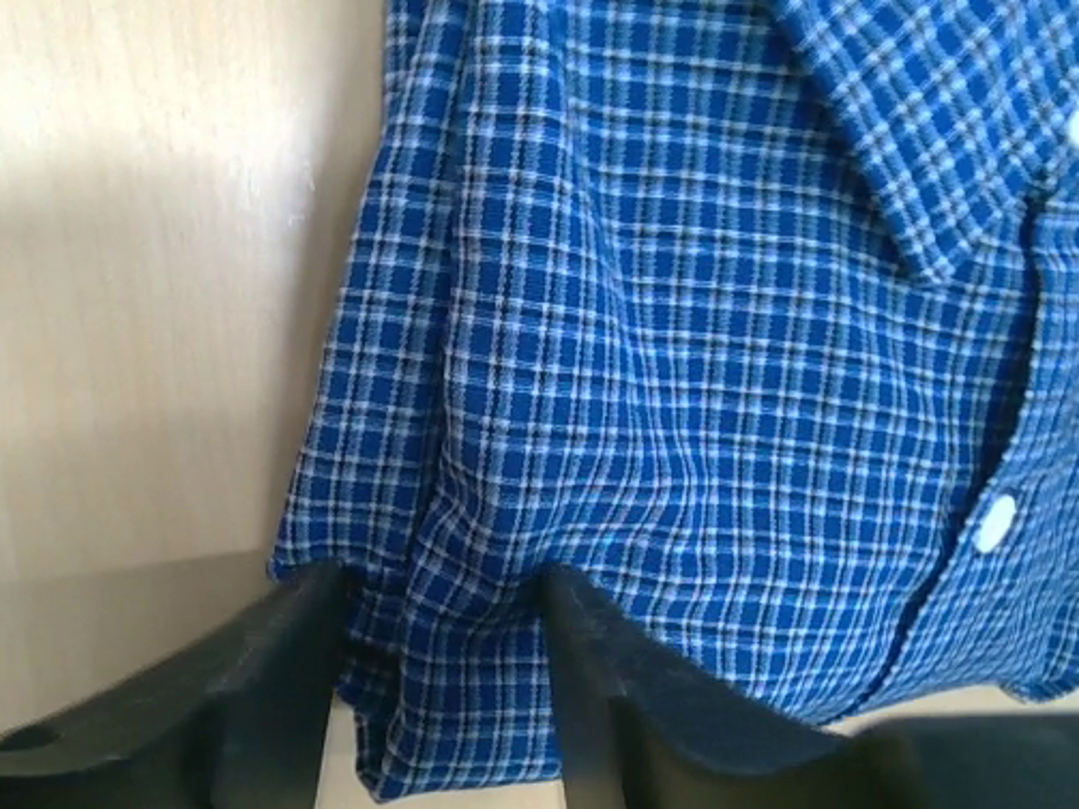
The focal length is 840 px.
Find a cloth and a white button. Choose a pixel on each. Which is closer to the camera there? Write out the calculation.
Cloth: pixel (747, 314), depth: about 14.8 cm
White button: pixel (994, 528), depth: about 17.5 cm
Comparison: 14.8 < 17.5
Closer to the camera: cloth
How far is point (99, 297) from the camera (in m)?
0.133
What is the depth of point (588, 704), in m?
0.101
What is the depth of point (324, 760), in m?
0.174
